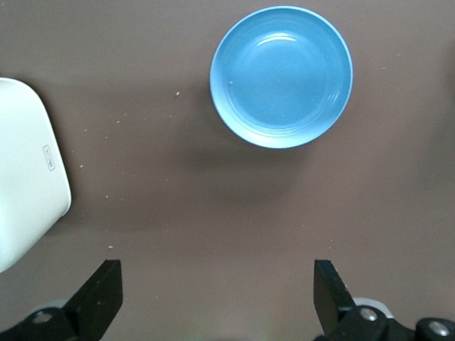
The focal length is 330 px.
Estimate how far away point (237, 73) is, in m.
0.467
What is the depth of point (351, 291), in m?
0.615
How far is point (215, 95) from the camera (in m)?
0.464
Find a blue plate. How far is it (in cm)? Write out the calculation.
Position in the image: (283, 70)
Opposite edges: (281, 6), (281, 148)
Span in pixels = 148 - 6 = 142 px
Real span ≈ 19.8 cm
Depth = focal length × real span / span in pixels = 330 × 19.8 / 142 = 46.0 cm
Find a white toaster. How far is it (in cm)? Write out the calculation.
Position in the image: (19, 191)
Opposite edges: (19, 81), (19, 259)
Span in pixels = 259 - 81 = 178 px
Real span ≈ 23.7 cm
Depth = focal length × real span / span in pixels = 330 × 23.7 / 178 = 43.9 cm
